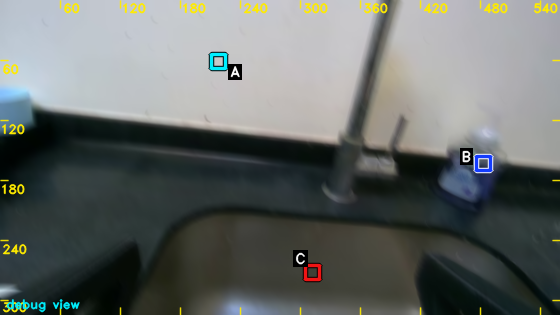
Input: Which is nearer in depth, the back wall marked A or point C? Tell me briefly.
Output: Pretty sure it's point C.
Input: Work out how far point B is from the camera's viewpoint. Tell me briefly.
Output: I'd say 38.0 cm.
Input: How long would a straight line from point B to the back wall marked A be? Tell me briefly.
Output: roughly 39.2 cm
